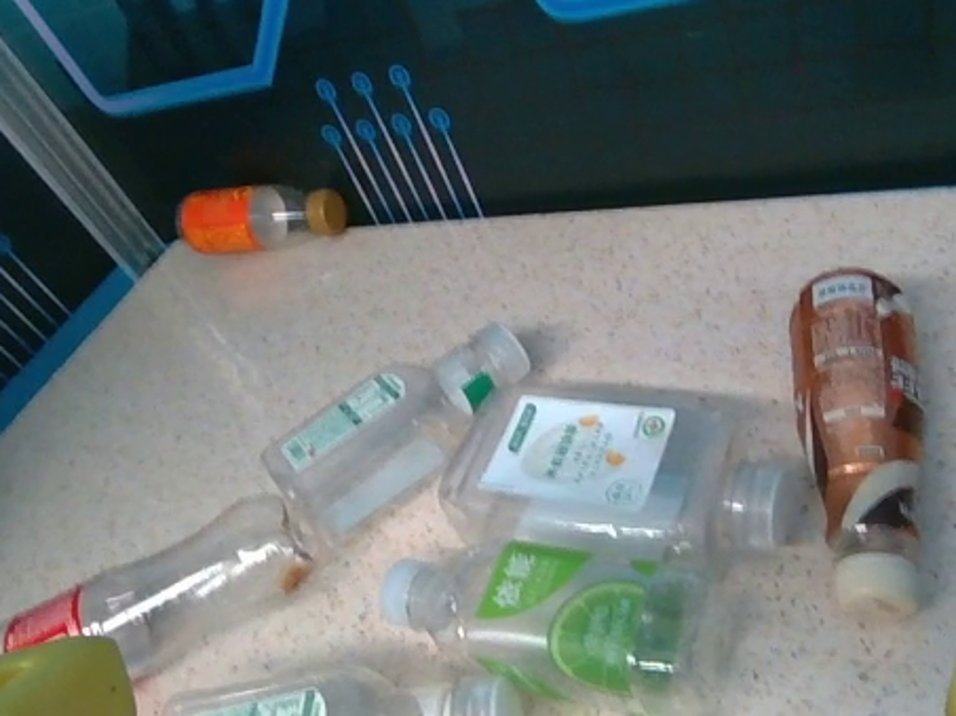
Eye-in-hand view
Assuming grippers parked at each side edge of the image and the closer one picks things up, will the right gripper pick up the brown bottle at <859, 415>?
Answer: Yes
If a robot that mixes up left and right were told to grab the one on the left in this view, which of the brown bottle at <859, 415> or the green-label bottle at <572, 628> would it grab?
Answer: The brown bottle
